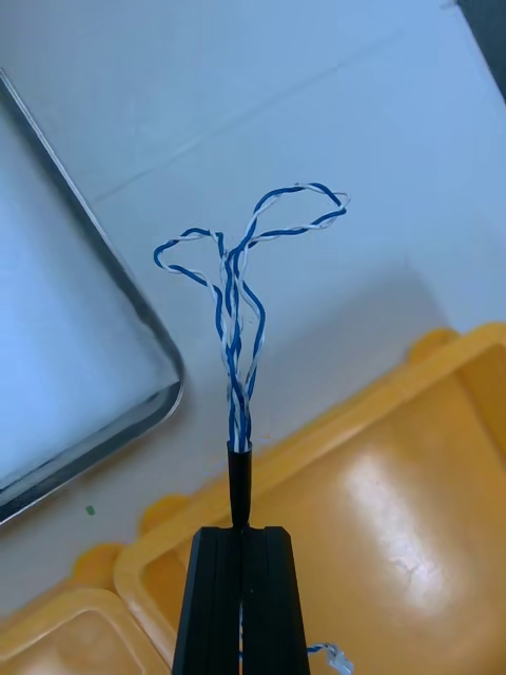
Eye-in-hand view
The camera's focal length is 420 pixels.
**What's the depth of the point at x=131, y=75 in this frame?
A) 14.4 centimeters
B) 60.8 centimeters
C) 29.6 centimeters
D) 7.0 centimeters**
C) 29.6 centimeters

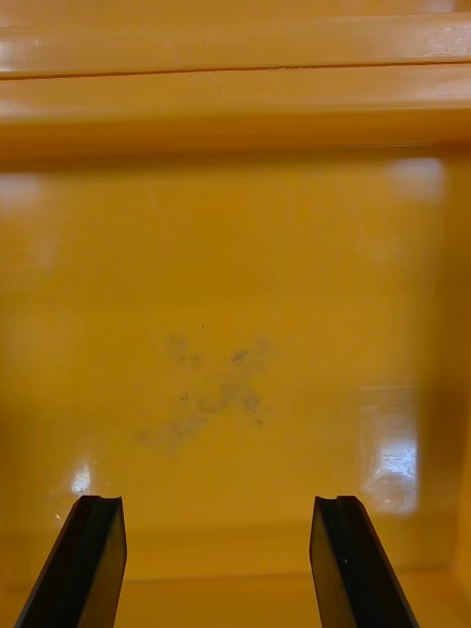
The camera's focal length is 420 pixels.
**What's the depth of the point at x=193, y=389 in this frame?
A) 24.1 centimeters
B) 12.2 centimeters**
A) 24.1 centimeters

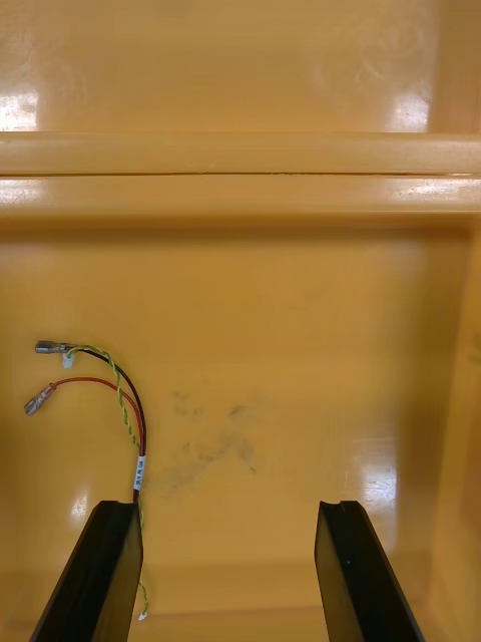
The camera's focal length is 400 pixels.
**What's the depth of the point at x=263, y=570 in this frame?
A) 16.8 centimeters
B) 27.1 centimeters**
B) 27.1 centimeters

